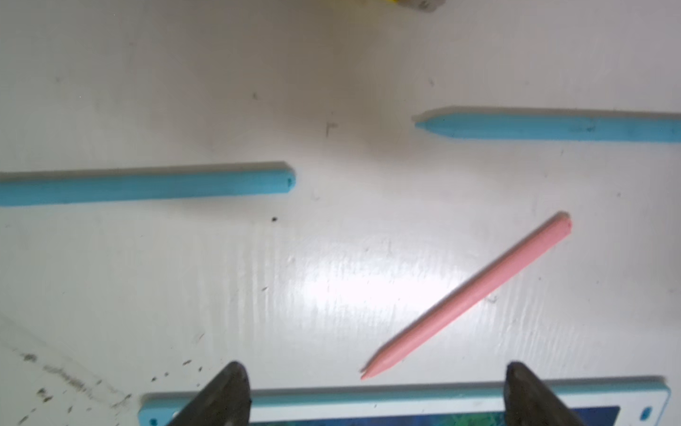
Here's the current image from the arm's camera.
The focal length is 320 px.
* **depth reading for the surface at (435, 33):** 11 cm
* **the surface at (64, 106) camera distance:** 12 cm
* **the surface at (539, 101) z distance from camera:** 12 cm
* **the surface at (167, 278) vs the surface at (483, 97) depth delta:** 3 cm
* **the surface at (421, 354) camera depth:** 16 cm
